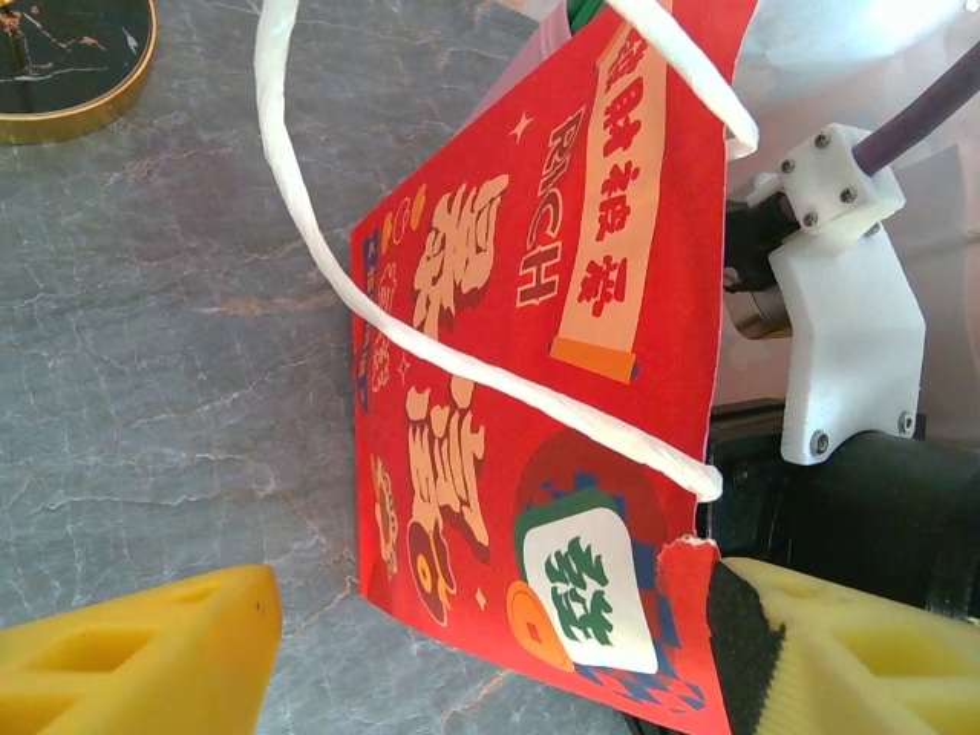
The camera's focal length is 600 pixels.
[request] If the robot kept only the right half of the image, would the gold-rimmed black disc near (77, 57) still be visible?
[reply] no
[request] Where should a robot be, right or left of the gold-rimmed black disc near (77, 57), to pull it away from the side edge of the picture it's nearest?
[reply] right
